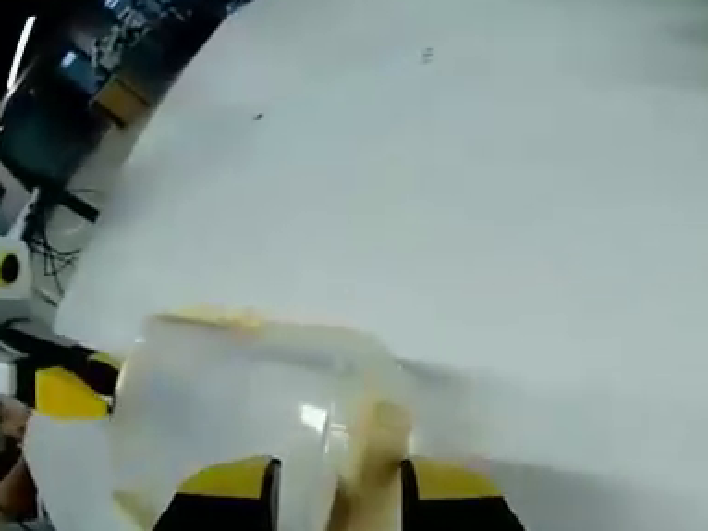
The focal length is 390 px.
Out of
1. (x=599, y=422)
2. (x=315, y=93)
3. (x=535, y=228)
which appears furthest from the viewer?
(x=315, y=93)

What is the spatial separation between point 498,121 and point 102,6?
6.02 metres

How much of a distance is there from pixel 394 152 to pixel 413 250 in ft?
0.29

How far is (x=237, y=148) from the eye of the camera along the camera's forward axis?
1.407ft

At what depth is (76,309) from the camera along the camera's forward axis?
0.54 meters

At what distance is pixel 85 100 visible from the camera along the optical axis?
4315mm

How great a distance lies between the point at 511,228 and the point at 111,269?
1.768 ft

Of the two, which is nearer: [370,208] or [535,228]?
[535,228]

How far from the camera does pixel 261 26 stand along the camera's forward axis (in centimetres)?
67.0

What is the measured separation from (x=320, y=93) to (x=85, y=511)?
537mm

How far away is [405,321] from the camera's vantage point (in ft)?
0.70

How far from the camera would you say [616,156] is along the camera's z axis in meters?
0.18

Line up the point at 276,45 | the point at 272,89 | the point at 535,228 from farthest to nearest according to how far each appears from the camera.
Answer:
the point at 276,45 > the point at 272,89 > the point at 535,228

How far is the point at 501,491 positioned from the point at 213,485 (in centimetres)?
12.9

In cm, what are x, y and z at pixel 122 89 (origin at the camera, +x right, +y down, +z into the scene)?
(-302.6, -241.3, 418.2)

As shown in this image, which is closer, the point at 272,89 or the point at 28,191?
the point at 272,89

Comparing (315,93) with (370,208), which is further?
(315,93)

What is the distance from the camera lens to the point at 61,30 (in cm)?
361.3

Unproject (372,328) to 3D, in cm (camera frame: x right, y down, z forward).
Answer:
(1.1, 3.6, 22.3)

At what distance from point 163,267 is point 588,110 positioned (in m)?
0.43

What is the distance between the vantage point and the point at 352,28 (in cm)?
43.1

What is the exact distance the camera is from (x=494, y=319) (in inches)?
7.36

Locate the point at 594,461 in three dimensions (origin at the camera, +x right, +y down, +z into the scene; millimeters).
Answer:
(105, 82, 130)
